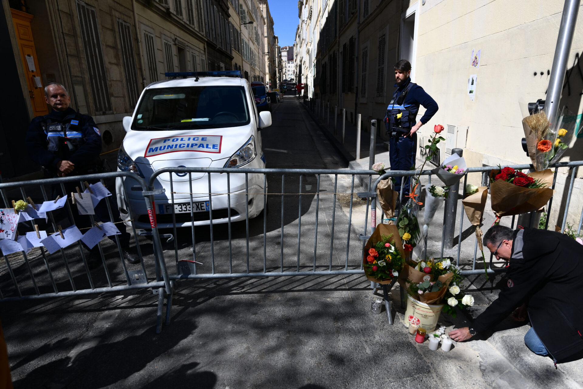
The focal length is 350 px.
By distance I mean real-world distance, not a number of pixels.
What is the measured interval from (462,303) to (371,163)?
421 centimetres

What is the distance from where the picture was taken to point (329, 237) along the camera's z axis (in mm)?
4391

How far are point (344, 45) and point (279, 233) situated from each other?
17507 mm

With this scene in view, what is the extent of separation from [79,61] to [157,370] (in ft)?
31.1

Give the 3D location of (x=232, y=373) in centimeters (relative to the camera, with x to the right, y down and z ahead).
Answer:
(-39, 118, 230)

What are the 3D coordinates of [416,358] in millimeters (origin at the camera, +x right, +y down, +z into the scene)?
(873, 1144, 2426)

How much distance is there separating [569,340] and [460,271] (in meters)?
0.84

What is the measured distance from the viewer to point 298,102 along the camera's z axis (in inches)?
1745

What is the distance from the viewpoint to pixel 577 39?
3.86 metres

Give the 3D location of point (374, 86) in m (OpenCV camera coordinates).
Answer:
(3.03, -3.94, 12.67)

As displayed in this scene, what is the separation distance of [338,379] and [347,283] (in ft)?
4.09

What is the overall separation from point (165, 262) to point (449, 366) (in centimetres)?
234

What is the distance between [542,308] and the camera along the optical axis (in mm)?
2371

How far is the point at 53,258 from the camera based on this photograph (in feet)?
13.0

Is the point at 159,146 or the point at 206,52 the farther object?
the point at 206,52

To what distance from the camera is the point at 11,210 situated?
273 centimetres

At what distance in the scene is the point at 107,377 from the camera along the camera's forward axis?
2281mm

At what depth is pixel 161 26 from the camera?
49.7ft

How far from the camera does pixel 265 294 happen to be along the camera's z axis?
3.22 m

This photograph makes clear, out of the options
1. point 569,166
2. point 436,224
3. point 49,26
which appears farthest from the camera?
point 49,26

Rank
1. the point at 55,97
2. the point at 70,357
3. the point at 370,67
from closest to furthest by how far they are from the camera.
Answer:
1. the point at 70,357
2. the point at 55,97
3. the point at 370,67

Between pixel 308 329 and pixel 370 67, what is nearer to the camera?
pixel 308 329

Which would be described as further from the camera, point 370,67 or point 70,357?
point 370,67
